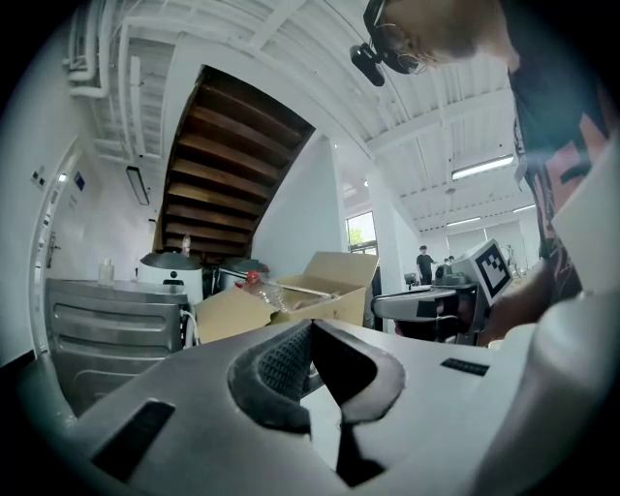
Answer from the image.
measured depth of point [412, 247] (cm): 549
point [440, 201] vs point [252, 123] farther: point [440, 201]
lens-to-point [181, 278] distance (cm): 86
